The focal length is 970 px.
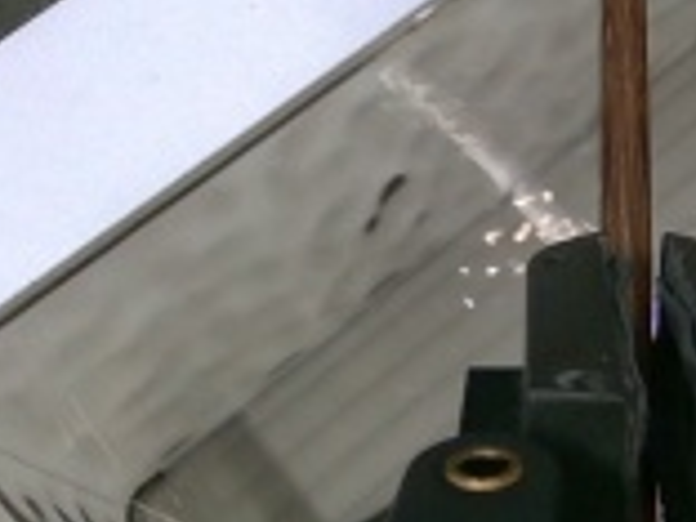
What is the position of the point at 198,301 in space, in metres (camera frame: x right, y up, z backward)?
(-0.029, -0.008, -0.208)

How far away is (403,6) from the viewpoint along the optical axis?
0.290 m

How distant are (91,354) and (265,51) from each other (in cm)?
12.6

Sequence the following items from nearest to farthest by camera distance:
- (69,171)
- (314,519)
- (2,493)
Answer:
(2,493)
(314,519)
(69,171)

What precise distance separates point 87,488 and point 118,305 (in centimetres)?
5.1

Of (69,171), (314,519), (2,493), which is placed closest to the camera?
(2,493)

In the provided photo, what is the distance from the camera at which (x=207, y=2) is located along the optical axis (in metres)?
0.310

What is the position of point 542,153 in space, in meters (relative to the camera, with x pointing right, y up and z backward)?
(0.050, 0.028, -0.246)

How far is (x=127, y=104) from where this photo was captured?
299mm

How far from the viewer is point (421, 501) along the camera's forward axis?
6.7cm

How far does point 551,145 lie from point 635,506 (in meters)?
0.179

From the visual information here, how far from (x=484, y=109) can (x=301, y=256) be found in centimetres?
5.3

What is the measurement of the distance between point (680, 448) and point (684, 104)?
18.5cm

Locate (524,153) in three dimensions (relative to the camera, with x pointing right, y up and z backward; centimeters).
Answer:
(4.5, 2.7, -24.2)

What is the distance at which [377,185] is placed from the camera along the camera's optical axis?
21.6 centimetres

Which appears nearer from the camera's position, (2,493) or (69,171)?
(2,493)

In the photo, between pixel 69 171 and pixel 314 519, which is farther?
pixel 69 171

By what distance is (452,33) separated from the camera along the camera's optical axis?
0.194 m

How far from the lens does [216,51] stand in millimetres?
300

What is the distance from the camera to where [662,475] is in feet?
0.272

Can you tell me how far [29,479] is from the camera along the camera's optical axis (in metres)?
0.204
